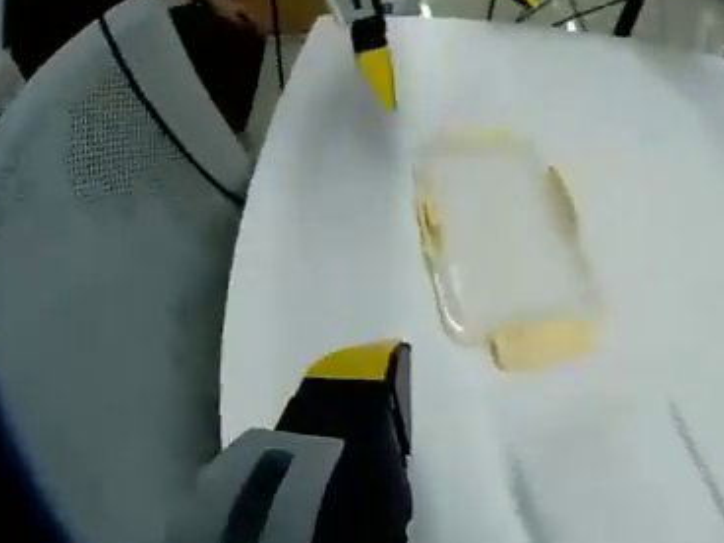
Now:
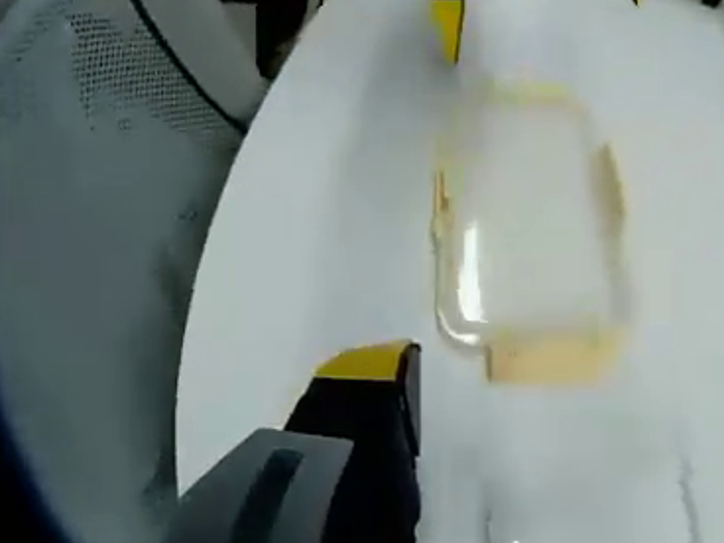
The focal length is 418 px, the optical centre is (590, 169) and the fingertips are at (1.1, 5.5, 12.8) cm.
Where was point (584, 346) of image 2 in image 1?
[571, 331]
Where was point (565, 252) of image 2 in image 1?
[534, 257]
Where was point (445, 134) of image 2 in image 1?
[413, 177]
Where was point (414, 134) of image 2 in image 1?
[382, 181]
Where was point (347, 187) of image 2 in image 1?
[342, 230]
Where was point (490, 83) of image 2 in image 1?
[440, 131]
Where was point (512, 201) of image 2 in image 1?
[478, 223]
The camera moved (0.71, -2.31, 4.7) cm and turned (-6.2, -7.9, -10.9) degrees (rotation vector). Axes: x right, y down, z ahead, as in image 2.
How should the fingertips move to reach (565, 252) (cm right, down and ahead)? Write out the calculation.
In image 1: (534, 257)
Lens distortion: small
With the camera's turn undone = (534, 257) rotated by (6.2, 7.9, 10.9) degrees = (581, 204)
Disparity in y = 204 - 252 = -48 px
Pixels from centre = 204 - 169 = 35 px
Depth = (focal length · move down - pixels from centre · move ahead) / disparity = (418 · (-2.31) - 35 · 4.7) / (-48) = (-965.58 - 164.5) / (-48) = -1130.08 / (-48) = 23.5 cm
Right of the camera = (x - centre x) · depth / focal length = (565 - 590) · 23.5 / 418 = -1.4 cm
Down from the camera = (y - centre y) · depth / focal length = (252 - 169) · 23.5 / 418 = 4.7 cm
Offset = (right, down, depth) - fingertips = (-1.4, 4.7, 23.5) - (1.1, 5.5, 12.8) = (-2.5, -0.8, 10.7) cm
Between the fingers? no
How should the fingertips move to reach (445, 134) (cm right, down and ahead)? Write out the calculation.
In image 1: (413, 177)
Lens distortion: too large to triangulate
Estimated depth ≈ 26.1 cm
Right of the camera ≈ -9.5 cm
Down from the camera ≈ -2.3 cm
Offset = (right, down, depth) - fingertips = (-9.5, -2.3, 26.1) - (1.1, 5.5, 12.8) = (-10.6, -7.8, 13.3) cm
Between the fingers? no
